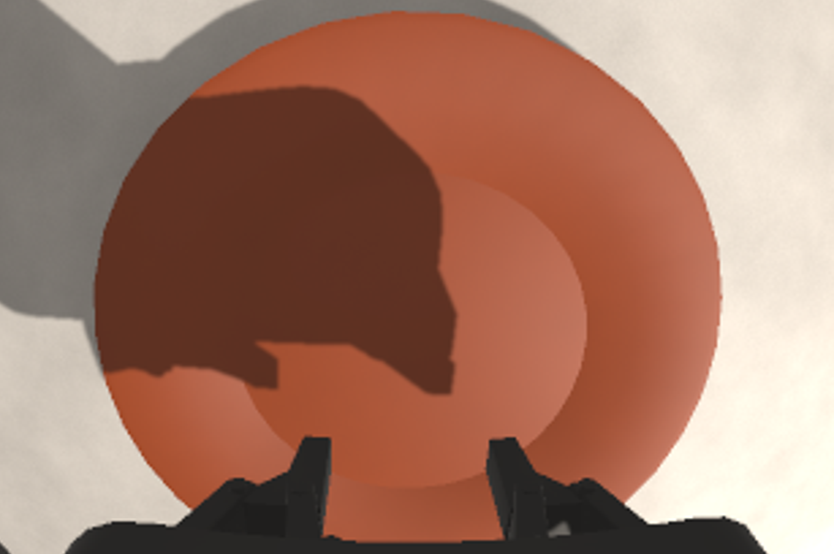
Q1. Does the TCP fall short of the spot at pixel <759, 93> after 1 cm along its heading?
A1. yes

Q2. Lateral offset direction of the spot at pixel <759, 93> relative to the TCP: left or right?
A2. right

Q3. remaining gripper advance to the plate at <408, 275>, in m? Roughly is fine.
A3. ~0.02 m

